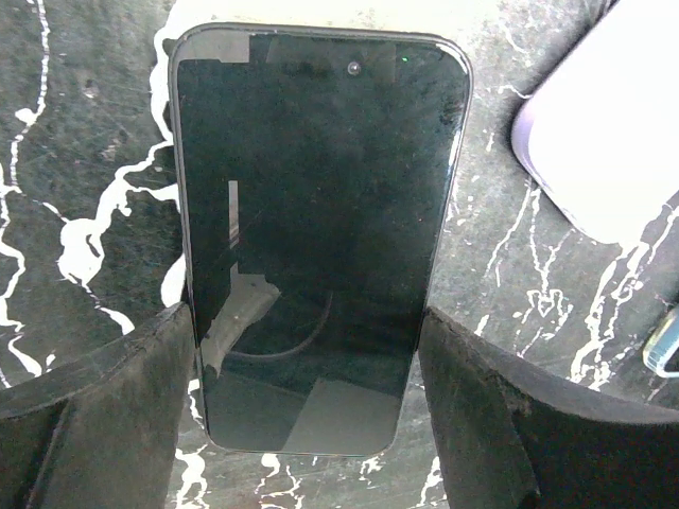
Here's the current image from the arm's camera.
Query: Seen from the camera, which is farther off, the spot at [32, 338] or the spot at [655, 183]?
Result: spot at [655, 183]
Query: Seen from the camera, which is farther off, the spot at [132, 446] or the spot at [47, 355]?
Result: spot at [47, 355]
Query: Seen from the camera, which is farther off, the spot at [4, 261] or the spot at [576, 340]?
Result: spot at [576, 340]
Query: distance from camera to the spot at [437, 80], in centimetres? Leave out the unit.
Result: 10.7
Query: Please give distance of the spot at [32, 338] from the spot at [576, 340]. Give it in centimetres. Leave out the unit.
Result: 23.8
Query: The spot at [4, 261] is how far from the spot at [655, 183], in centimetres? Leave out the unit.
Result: 22.3
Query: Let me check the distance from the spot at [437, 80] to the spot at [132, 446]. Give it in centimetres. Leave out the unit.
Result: 10.5
